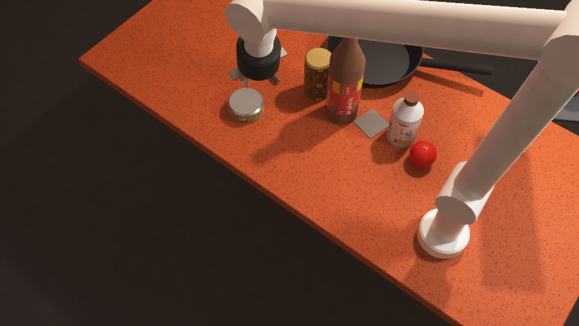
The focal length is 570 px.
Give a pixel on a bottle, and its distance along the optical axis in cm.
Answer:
[345,82], 121.2 cm

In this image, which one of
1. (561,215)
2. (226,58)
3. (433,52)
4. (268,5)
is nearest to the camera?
(268,5)

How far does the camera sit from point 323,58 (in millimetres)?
1294

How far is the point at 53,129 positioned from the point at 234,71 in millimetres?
1258

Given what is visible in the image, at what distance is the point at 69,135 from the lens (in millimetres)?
2070

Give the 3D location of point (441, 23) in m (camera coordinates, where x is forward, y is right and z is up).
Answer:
(0.732, 0.195, 0.179)

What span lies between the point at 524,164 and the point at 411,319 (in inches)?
25.73

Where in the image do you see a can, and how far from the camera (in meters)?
[316, 74], 1.296 meters

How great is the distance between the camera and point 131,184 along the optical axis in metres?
1.962

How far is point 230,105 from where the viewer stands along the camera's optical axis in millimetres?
1335

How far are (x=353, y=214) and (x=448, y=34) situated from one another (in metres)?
0.570

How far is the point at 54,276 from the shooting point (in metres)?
1.792

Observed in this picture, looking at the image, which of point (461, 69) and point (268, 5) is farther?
point (461, 69)

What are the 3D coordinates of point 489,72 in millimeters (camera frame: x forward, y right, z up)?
(1340, 470, 212)

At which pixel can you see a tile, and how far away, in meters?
[371,123], 1.345 meters

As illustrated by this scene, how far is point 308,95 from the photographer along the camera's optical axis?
1375mm

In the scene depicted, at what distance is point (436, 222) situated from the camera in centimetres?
112.3

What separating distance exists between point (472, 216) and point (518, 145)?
210 millimetres

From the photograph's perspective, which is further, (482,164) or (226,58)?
(226,58)

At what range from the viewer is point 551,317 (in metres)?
1.108
